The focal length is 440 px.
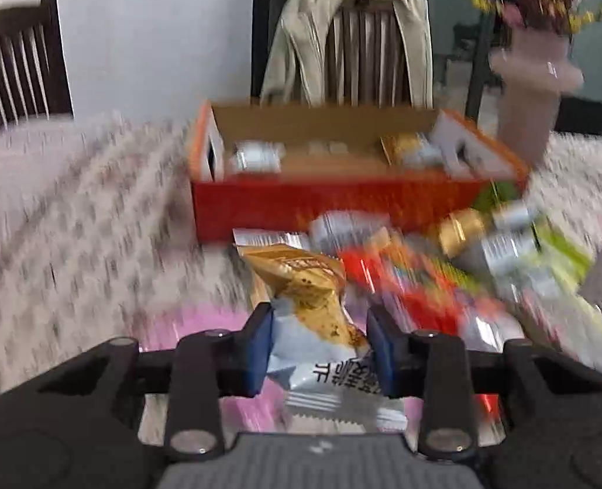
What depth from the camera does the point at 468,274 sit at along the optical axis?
1.083 feet

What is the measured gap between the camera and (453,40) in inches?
85.19

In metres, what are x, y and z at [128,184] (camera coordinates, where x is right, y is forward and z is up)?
(-0.200, 0.474, 0.066)

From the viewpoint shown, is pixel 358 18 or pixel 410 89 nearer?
pixel 358 18

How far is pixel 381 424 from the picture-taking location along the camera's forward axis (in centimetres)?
13.2

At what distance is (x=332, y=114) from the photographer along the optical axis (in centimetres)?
55.2

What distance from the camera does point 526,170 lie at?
394 millimetres

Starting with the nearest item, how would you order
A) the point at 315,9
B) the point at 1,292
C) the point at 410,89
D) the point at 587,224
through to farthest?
the point at 1,292, the point at 587,224, the point at 315,9, the point at 410,89

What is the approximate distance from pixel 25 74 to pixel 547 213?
1.104 m

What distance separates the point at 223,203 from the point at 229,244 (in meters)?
0.043

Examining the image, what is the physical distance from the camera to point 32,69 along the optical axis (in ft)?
2.879

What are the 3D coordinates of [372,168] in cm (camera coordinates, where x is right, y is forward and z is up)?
(8.9, 53.6, 9.4)

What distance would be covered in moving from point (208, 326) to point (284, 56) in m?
1.078

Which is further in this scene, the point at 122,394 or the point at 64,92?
the point at 64,92

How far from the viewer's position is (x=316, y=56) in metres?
1.190

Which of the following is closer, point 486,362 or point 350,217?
point 486,362

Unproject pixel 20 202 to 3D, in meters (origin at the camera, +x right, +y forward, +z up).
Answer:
(-0.306, 0.403, 0.039)

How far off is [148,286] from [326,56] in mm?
1101

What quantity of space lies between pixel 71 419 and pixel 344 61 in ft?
4.419

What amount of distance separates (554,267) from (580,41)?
2.384m

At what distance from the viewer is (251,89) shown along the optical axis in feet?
5.992

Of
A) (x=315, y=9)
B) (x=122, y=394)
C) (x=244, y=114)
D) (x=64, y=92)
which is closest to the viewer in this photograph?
(x=122, y=394)

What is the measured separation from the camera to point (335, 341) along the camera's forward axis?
14.0 cm
